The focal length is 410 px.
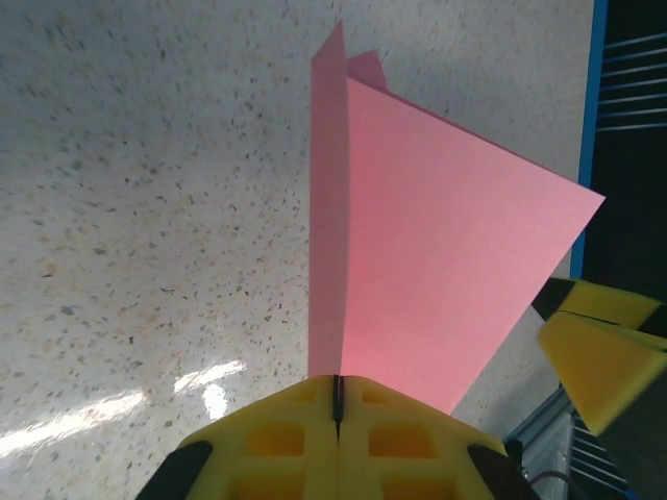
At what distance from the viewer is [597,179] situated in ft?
1.862

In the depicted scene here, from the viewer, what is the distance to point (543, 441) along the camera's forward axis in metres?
0.565

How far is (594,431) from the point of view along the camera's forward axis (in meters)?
0.134

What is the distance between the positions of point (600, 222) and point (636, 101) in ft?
0.538

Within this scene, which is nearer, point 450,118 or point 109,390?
point 109,390

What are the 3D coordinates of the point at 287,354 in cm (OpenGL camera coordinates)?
(-2.8, -6.2, -24.1)

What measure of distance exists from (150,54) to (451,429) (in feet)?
0.595

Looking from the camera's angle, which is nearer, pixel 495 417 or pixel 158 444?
pixel 158 444

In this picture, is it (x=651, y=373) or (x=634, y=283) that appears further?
(x=634, y=283)

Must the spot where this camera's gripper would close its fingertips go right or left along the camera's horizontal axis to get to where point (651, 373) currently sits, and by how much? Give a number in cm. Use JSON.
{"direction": "right", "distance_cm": 9.9}

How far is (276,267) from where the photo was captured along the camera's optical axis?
228 millimetres

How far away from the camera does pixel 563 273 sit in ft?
1.771

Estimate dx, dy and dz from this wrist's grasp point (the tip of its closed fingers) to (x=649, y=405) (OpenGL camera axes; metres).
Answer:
(0.099, -0.015, -0.034)

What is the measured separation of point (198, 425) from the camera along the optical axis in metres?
0.207

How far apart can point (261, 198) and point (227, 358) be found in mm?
87

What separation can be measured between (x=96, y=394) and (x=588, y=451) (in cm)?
72.5

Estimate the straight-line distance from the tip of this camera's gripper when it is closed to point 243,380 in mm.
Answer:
144

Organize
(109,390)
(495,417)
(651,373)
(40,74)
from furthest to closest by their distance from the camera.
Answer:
(495,417) → (109,390) → (40,74) → (651,373)

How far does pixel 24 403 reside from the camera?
0.512ft

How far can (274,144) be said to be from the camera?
0.217 metres

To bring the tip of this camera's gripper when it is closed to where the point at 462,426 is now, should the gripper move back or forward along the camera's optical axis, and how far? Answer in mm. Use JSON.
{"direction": "back", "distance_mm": 25}

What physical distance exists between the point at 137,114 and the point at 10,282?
81mm

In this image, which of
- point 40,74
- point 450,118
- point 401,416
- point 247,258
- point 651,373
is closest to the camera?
point 401,416

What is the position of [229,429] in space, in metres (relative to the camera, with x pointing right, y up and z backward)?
(-0.017, -0.030, -0.068)

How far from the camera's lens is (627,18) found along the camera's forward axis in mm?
536

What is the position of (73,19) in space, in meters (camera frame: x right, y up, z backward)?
(-0.098, 0.087, -0.151)

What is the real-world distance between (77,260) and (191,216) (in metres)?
0.051
